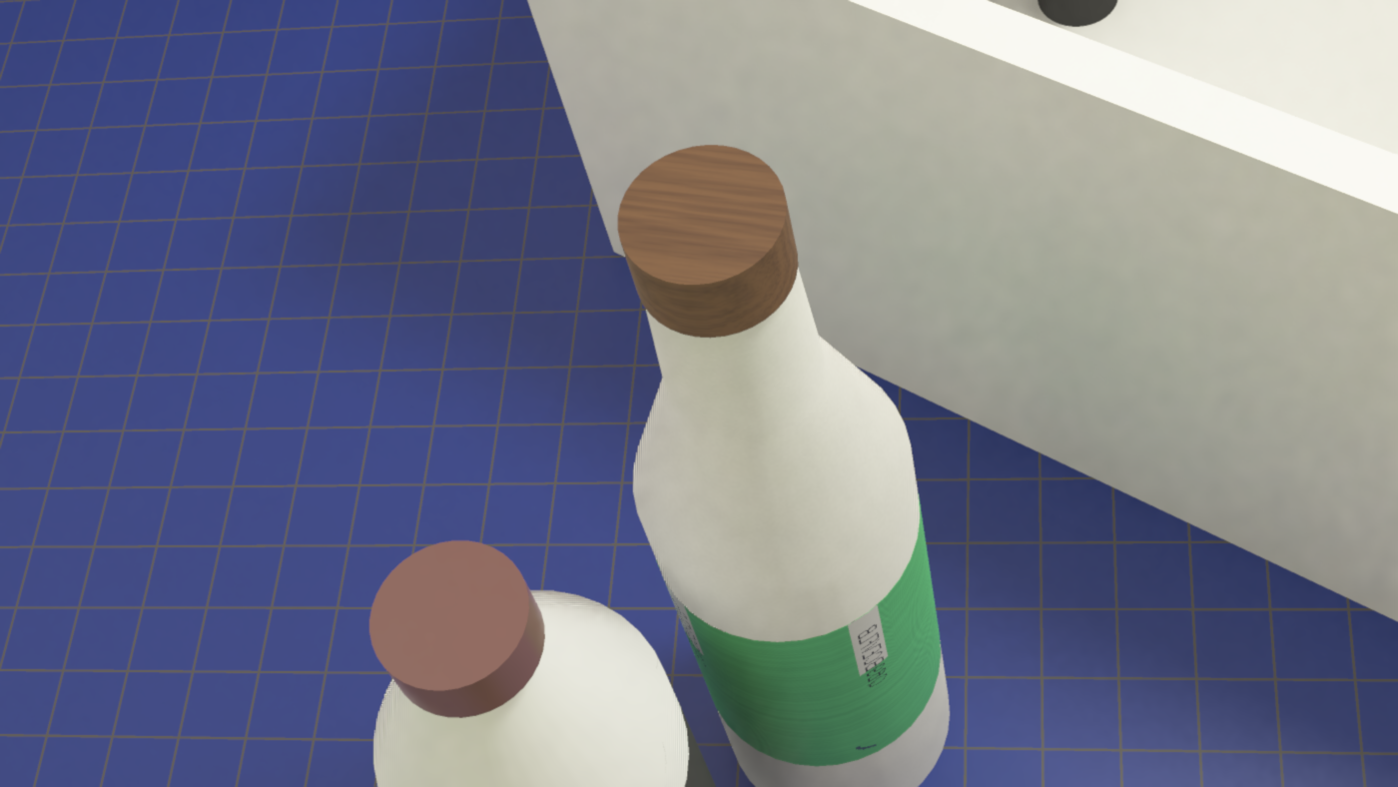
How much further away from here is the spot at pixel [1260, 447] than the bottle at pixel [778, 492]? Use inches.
~4.2 in
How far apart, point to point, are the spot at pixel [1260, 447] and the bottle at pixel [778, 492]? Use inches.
~6.5 in
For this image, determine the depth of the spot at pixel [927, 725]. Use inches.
~20.3 in
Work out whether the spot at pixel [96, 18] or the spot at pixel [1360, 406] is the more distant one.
the spot at pixel [96, 18]
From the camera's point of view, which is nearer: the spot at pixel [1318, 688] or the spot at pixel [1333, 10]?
the spot at pixel [1318, 688]
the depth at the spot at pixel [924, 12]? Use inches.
~17.8 in
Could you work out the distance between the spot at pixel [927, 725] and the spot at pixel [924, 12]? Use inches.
~7.1 in
